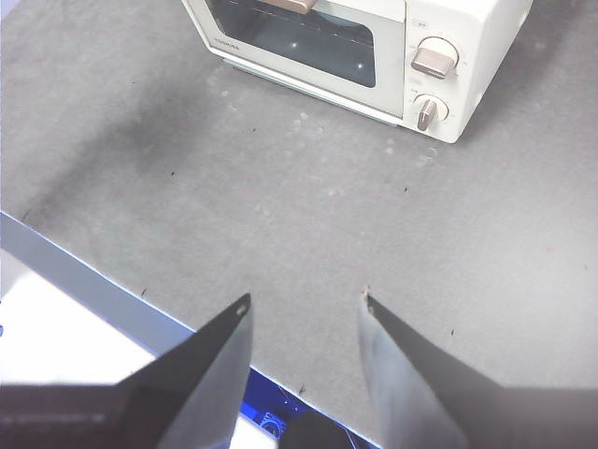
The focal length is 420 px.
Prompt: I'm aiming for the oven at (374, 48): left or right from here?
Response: right

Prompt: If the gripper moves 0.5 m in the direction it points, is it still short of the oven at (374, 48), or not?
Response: no

